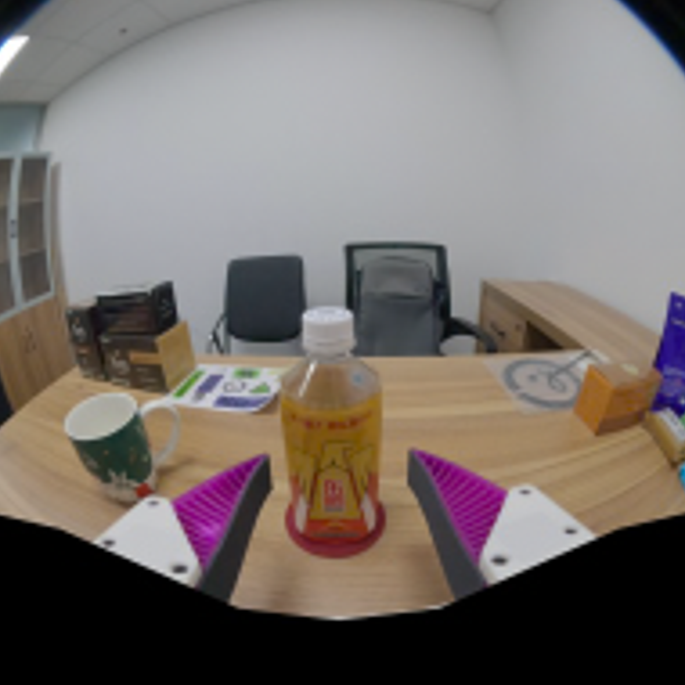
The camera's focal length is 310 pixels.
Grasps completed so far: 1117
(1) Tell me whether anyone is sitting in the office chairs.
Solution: No, they're empty.
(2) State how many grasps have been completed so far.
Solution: 1117 grasps have been completed so far.
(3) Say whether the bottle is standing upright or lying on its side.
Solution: Standing upright
(4) Kindly provide the distance between the mug at (x=109, y=441) and point (x=351, y=117).
Solution: About 172.0 centimetres, straight-line.
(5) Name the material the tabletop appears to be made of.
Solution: Wood or wood laminate
